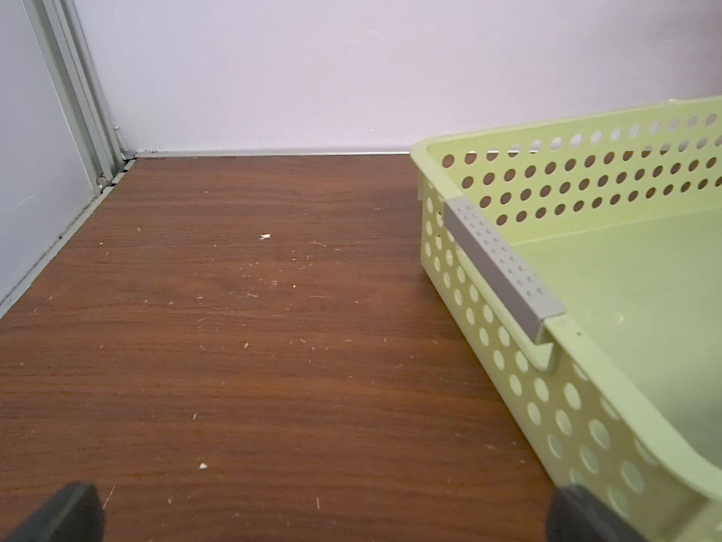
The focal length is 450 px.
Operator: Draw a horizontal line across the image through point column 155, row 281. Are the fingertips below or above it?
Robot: The fingertips appear below point column 155, row 281 in the image.
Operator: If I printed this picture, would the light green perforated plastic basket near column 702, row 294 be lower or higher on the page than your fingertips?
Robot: The light green perforated plastic basket near column 702, row 294 is higher in the picture.
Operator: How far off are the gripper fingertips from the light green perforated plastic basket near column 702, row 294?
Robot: 29.7 cm, roughly.
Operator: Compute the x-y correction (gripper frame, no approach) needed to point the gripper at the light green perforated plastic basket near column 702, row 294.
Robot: It's 23.5 cm right and 6.9 cm down in the gripper's frame.
